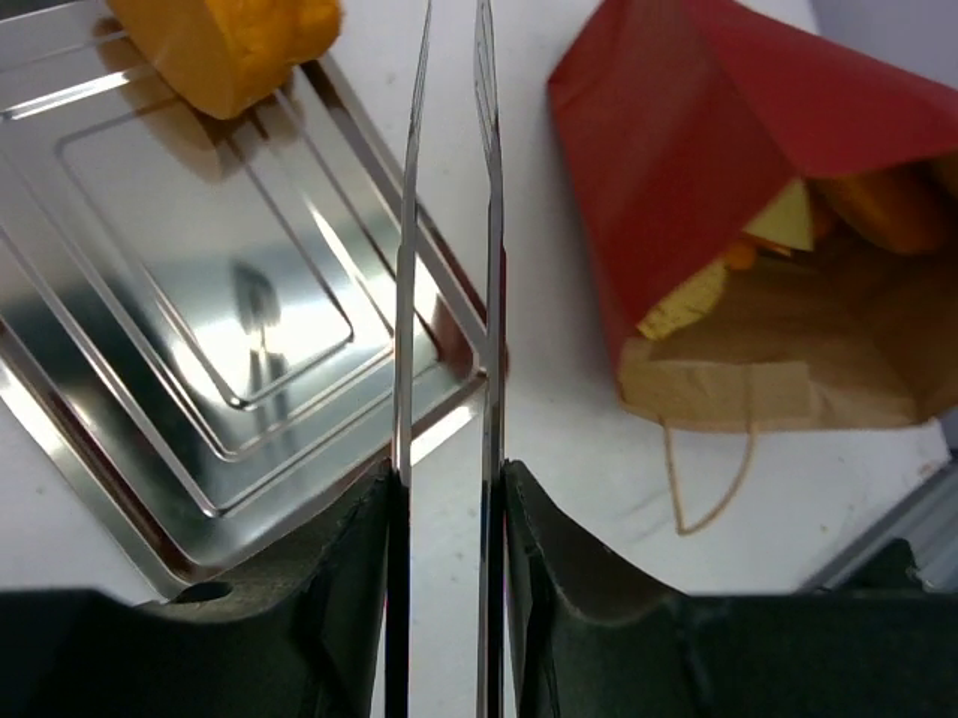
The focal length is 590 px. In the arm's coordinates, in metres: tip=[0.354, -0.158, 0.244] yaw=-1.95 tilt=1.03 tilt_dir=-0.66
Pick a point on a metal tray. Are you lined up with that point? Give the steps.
Metal tray: pixel (198, 265)
Spot straight below the gripper: (308, 447)
Offset right in the picture: about -0.067 m
Offset up in the picture: about 0.104 m
Picture right, in the arm's axes = (cos(yaw), sin(yaw)) = (cos(-1.95), sin(-1.95)) = (-0.370, -0.929)
Picture up, in the arm's axes = (-sin(yaw), cos(yaw)) = (0.929, -0.370)
Move = offset right * picture right + offset up * picture up = -0.067 * (-0.370, -0.929) + 0.104 * (0.929, -0.370) = (0.121, 0.024) m
Goal = tip + move = (0.354, -0.158) + (0.121, 0.024) = (0.475, -0.134) m
Length of the move = sqrt(0.121^2 + 0.024^2) = 0.123 m
Lined up (within 0.02 m)? 0.123 >= 0.02, so no
